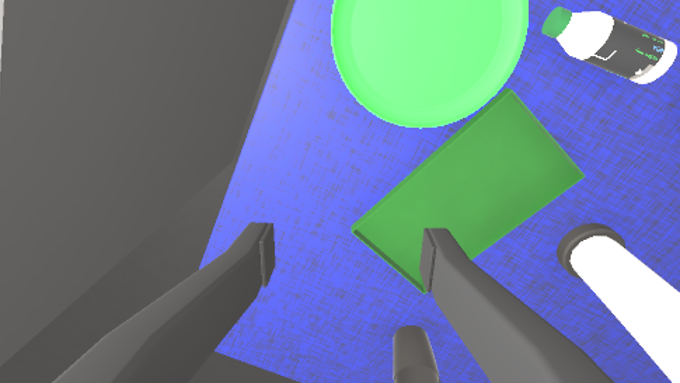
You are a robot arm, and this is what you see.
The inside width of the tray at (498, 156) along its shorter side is 6.3 inches.
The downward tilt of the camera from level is 65°.
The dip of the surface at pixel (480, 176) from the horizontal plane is 0°.
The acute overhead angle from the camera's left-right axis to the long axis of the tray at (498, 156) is 47°.
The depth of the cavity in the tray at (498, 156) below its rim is 0.7 inches.
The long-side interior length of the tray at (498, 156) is 11.3 inches.
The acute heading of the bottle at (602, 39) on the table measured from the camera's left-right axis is 19°.
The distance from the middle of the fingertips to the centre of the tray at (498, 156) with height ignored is 7.8 inches.
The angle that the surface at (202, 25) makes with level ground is 90°.
